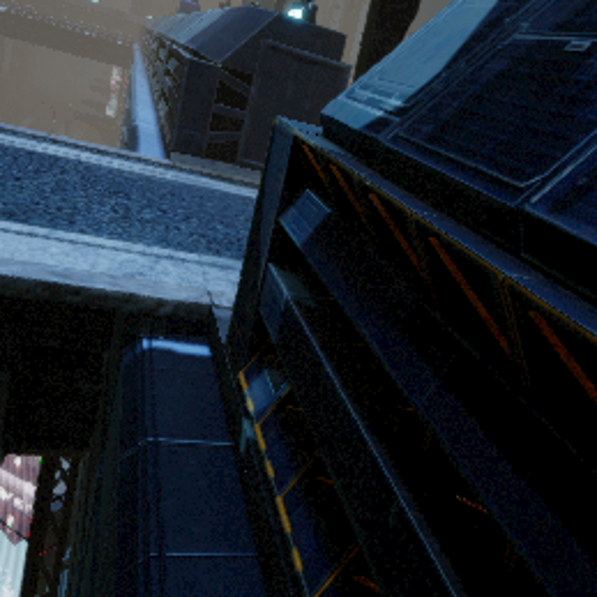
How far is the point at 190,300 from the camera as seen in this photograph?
4.41 m

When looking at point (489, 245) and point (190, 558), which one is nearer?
point (489, 245)

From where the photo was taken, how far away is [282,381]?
10.1ft

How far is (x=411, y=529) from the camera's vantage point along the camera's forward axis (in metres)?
1.48

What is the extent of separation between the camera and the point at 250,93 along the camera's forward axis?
32.3 feet

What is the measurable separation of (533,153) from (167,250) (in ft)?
13.4

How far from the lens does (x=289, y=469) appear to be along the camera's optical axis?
251 centimetres

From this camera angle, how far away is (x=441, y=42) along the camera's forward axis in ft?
8.80

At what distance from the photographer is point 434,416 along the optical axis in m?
1.48

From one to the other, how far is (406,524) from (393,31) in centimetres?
997

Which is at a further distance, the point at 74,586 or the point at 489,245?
the point at 74,586

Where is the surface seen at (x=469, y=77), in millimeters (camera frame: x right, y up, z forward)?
(523, 671, 2191)

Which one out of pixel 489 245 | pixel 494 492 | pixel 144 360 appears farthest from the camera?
pixel 144 360

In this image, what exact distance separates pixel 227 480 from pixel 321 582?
1059 mm

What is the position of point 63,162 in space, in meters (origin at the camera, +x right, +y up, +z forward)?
(-2.06, 1.25, 7.53)

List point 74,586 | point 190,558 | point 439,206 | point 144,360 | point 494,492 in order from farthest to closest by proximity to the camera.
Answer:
point 74,586
point 144,360
point 190,558
point 439,206
point 494,492

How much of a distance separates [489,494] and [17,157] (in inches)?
266

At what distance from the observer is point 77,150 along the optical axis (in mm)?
8471

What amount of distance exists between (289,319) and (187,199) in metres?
4.73

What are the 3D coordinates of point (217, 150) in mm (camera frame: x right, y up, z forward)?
(-941, 1910, 10136)

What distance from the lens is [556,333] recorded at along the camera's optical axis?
1.22m

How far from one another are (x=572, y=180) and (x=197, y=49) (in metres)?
9.31
